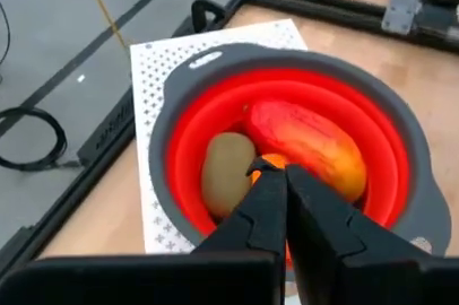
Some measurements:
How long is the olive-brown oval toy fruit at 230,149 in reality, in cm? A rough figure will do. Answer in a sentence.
The longest measurement of the olive-brown oval toy fruit at 230,149 is around 7 centimetres.

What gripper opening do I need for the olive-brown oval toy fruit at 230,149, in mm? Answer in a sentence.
Width-wise, the olive-brown oval toy fruit at 230,149 comes in at 37 millimetres.

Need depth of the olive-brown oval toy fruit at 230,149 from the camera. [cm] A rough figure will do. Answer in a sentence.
In this image, the depth of the olive-brown oval toy fruit at 230,149 is roughly 30 centimetres.

